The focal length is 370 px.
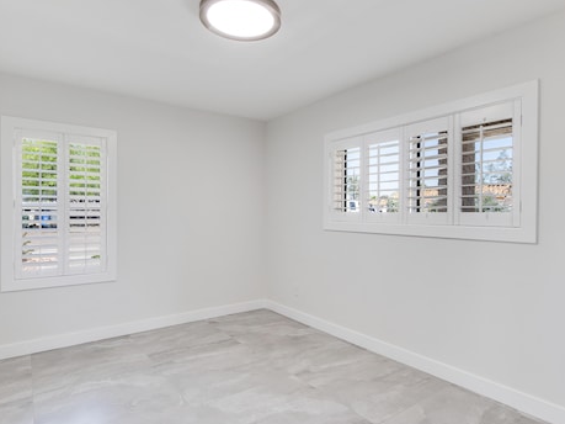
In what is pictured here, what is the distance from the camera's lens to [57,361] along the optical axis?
10.7ft

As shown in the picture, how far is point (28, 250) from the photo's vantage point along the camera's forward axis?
3.46 meters

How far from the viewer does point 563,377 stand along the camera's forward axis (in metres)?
2.23

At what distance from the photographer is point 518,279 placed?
246 centimetres

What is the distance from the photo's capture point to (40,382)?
2.85 meters

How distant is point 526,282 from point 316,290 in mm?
2211

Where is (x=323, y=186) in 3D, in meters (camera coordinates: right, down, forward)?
(0.46, -0.28, 4.14)

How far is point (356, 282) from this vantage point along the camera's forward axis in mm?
3700

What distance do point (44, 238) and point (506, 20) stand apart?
4.14 meters

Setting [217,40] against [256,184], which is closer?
[217,40]

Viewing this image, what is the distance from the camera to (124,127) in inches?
158

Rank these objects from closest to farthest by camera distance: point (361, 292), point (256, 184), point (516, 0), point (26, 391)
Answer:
1. point (516, 0)
2. point (26, 391)
3. point (361, 292)
4. point (256, 184)

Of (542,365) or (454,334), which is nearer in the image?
(542,365)

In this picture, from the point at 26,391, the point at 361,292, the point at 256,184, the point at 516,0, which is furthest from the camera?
the point at 256,184

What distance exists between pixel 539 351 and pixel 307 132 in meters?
3.07

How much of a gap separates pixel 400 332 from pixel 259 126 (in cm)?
319

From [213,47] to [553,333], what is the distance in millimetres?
3051

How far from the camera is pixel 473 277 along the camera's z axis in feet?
8.89

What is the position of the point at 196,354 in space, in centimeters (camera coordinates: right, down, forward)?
(-80, 132, 342)

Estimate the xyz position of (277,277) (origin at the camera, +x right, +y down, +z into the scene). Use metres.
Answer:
(-0.06, 0.87, 4.87)

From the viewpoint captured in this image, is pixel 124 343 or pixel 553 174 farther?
pixel 124 343

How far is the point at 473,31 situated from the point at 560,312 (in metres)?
1.93

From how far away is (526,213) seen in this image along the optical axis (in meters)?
2.40
